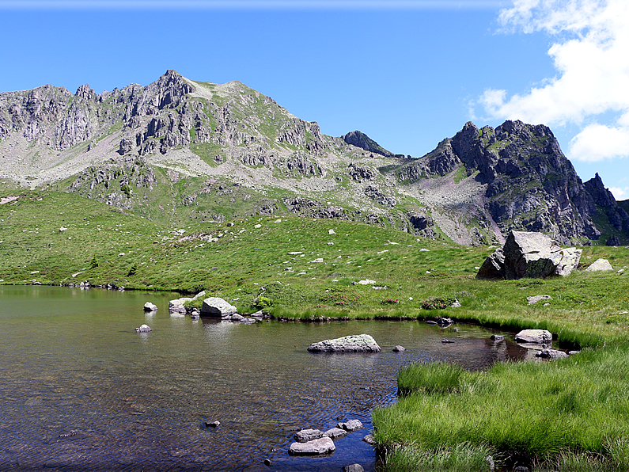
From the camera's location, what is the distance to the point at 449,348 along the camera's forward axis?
1934cm

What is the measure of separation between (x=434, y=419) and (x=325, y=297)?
2471 cm

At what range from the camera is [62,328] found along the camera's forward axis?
85.2 ft

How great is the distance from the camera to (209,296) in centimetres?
3665

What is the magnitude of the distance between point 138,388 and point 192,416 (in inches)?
149

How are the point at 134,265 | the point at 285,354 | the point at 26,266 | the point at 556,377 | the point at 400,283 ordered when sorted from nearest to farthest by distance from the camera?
the point at 556,377, the point at 285,354, the point at 400,283, the point at 134,265, the point at 26,266

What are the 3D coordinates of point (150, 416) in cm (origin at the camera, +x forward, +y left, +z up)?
(1120, 502, -555)

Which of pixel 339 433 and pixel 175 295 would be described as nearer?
pixel 339 433

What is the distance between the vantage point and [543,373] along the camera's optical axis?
12421 millimetres

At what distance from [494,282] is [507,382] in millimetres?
26126

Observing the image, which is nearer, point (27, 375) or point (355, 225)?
point (27, 375)

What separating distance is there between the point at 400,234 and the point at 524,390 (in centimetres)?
5584

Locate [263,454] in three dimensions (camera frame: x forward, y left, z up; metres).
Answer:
(8.97, 1.25, -5.47)

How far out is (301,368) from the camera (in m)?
15.8

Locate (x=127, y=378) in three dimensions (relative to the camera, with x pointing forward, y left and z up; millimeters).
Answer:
(14776, 7534, -5762)

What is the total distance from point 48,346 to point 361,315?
20785 millimetres

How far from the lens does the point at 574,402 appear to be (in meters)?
9.83

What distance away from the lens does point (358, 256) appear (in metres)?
53.5

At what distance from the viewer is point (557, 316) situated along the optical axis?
23971 mm

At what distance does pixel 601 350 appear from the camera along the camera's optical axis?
602 inches

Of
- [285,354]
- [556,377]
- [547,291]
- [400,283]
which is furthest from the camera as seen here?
[400,283]

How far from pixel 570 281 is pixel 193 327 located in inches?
1281
